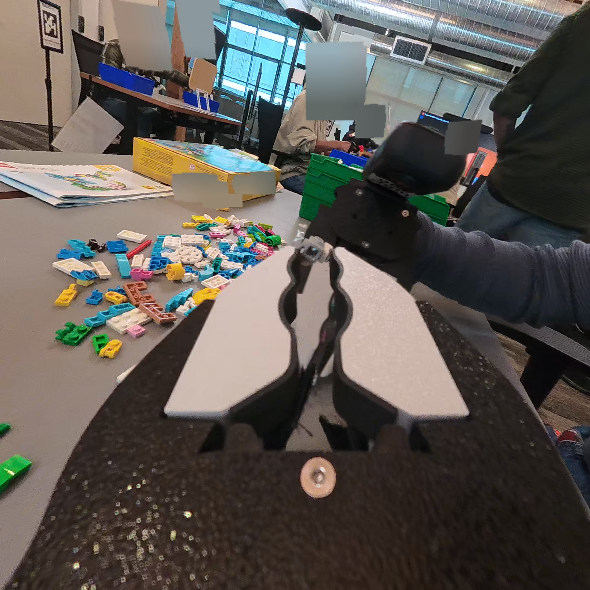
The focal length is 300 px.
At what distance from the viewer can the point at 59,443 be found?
0.501 ft

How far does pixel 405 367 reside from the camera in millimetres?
73

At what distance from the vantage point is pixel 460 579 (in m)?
0.041

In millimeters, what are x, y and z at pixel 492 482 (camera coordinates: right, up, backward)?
(35, -33, -53)

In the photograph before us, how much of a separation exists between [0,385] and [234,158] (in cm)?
58.6

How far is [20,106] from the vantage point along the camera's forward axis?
3124mm

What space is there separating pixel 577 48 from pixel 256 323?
128.8cm

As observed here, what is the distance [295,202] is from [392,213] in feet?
1.774

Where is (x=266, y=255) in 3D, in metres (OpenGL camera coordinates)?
(-0.036, 0.056, -0.395)

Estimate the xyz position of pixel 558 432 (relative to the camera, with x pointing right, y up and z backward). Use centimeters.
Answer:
(125.5, -64.2, -137.1)

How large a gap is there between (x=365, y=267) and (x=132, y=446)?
85 mm

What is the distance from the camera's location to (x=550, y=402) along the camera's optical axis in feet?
5.189

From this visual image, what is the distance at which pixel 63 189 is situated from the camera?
36.6 centimetres

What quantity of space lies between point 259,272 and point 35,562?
8.0cm

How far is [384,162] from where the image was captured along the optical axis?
15.4 cm

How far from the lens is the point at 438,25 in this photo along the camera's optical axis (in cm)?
377.5

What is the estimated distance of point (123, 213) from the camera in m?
0.386

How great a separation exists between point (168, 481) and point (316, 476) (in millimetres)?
25
